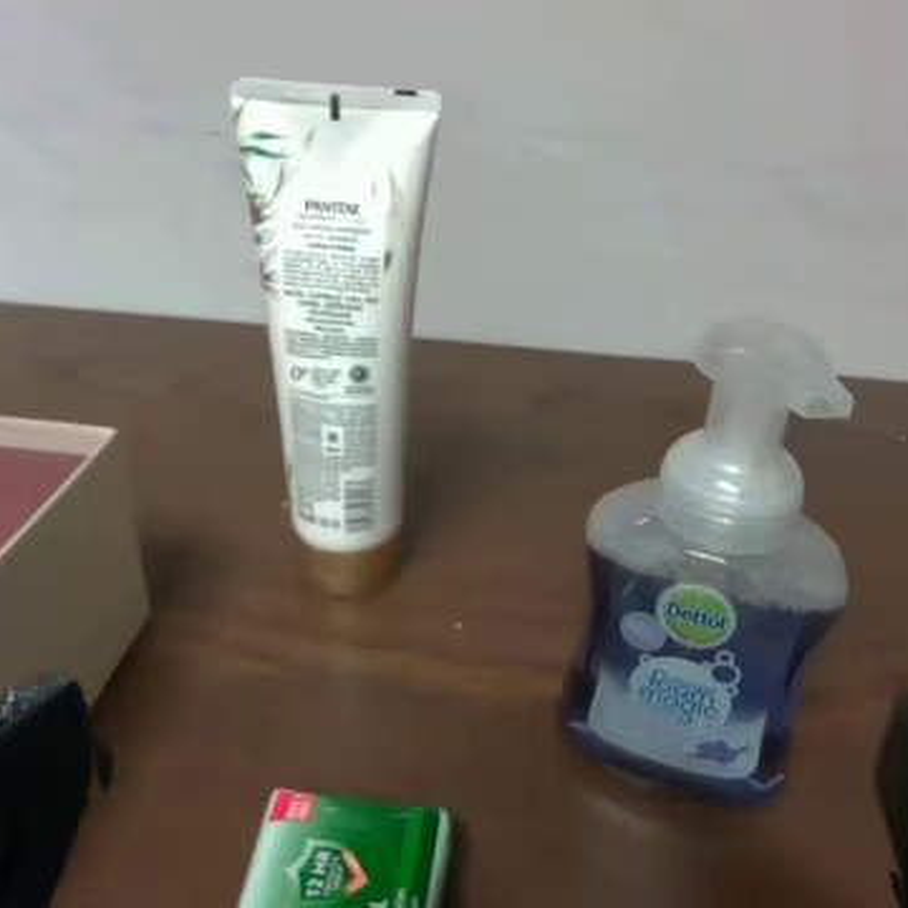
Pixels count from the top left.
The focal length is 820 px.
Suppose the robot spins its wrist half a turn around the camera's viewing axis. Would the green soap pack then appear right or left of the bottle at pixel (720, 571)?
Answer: right
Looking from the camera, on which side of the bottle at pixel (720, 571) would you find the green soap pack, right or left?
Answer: left
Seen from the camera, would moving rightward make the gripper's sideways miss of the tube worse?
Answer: yes
